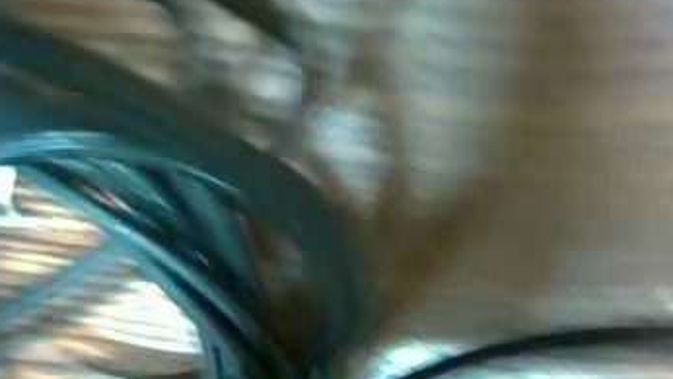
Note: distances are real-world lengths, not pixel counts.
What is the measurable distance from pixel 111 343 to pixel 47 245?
0.022 m

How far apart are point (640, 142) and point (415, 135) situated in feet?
0.101

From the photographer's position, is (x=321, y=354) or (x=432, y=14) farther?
(x=321, y=354)

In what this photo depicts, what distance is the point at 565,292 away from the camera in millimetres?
99

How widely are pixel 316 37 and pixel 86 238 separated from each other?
0.177 feet

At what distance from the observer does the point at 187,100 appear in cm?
9.8

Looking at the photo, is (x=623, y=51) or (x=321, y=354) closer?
(x=623, y=51)

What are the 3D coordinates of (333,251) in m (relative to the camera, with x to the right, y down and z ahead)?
(-0.001, 0.010, 0.103)

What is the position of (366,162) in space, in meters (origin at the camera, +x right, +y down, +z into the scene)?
(0.004, -0.004, 0.097)

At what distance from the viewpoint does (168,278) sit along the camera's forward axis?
0.344 feet

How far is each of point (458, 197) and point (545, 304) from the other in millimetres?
22

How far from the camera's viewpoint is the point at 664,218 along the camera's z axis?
0.304 ft

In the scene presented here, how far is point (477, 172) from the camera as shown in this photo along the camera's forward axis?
95mm

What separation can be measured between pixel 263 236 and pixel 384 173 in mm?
23

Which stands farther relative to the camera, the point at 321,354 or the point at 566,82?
the point at 321,354

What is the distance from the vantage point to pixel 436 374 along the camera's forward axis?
0.353ft

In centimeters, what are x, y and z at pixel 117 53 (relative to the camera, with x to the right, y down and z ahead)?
(-3.5, -2.2, 9.8)

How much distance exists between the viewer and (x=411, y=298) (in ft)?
0.339

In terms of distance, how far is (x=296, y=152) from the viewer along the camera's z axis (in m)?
0.098

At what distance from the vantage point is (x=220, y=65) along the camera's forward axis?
0.096 metres

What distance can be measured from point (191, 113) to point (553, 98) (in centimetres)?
5.4
